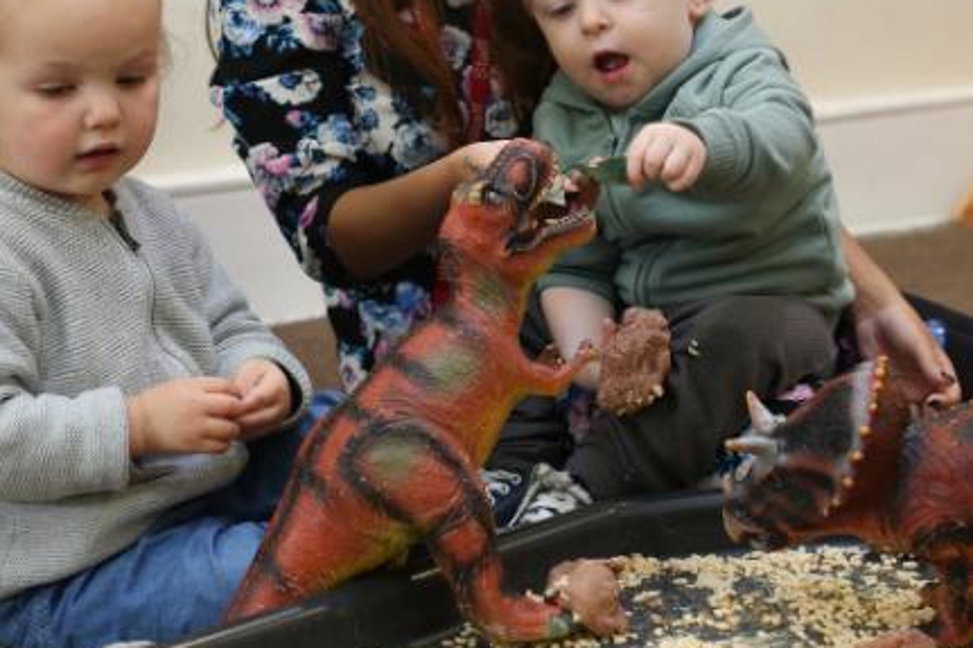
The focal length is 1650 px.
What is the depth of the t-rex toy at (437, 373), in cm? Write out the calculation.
Edge pixels: (516, 139), (516, 642)
Actual size ~ 28.7 cm
Size in the image = 642 - 139 = 503 px
Distance from the camera = focal length * actual size / size in the image = 1650 * 28.7 / 503 = 94.1 cm
